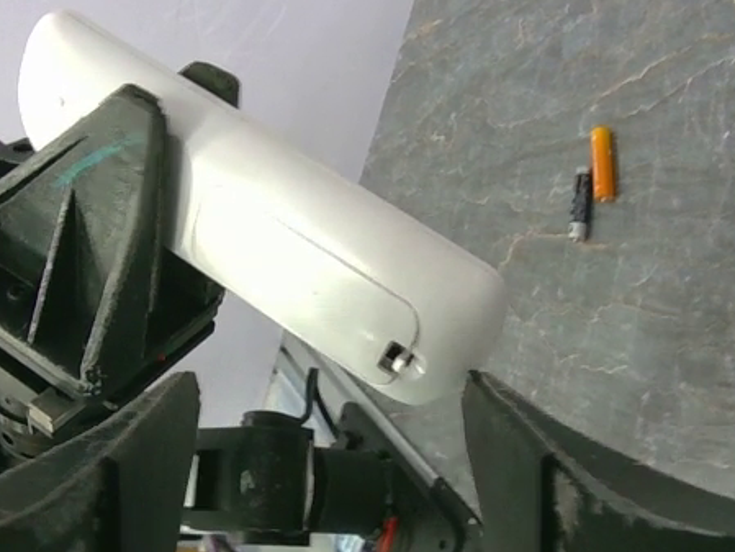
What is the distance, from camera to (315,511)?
0.434m

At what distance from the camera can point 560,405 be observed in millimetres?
359

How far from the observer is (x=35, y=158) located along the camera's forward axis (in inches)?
6.15

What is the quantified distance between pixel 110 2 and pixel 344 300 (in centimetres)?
57.4

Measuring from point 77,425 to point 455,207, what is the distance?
1.192 feet

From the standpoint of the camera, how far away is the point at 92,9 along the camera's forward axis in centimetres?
59.2

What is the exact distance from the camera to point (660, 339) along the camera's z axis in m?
0.313

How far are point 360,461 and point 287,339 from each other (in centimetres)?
30.6

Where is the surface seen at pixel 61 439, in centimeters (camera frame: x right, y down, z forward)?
(-8.8, 4.7, 17.8)

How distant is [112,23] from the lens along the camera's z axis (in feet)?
1.975

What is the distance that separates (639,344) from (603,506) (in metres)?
0.270

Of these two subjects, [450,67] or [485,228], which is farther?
[450,67]

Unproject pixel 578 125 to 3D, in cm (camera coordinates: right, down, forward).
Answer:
(12.7, -9.0, 39.6)

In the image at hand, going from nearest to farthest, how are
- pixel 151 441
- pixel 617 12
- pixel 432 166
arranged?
1. pixel 151 441
2. pixel 617 12
3. pixel 432 166

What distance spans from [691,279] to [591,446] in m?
0.238

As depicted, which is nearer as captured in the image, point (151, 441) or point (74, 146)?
point (151, 441)

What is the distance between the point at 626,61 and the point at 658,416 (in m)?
0.200

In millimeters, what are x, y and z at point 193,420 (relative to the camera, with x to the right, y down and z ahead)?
(-39, 33, 142)

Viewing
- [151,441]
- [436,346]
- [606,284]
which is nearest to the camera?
[151,441]

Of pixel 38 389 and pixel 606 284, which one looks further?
pixel 606 284

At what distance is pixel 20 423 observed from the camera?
8.76 inches

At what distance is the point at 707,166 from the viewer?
0.312 m

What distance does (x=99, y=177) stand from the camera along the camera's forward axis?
15.1 centimetres
